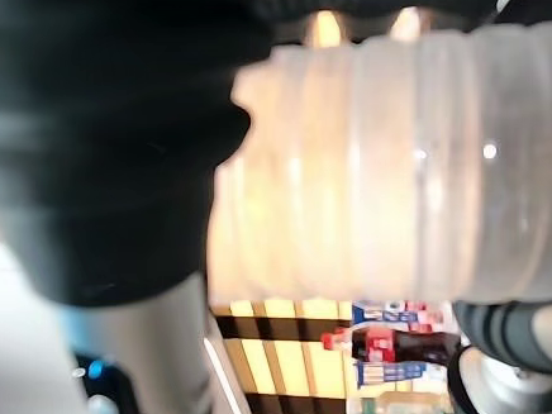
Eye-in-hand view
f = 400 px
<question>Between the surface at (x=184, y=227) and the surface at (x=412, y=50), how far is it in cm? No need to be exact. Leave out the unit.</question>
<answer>9</answer>
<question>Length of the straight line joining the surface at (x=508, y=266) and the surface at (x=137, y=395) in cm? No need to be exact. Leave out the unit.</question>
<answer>10</answer>
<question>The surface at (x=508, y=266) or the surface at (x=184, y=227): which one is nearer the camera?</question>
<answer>surface at (x=184, y=227)</answer>
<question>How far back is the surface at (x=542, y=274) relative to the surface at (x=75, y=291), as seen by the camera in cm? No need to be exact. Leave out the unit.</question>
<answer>5</answer>
